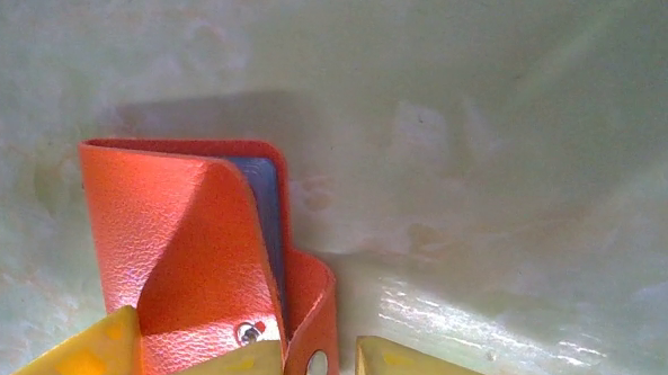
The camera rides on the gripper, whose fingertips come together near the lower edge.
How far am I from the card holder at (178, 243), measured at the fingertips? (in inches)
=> 1.9 inches
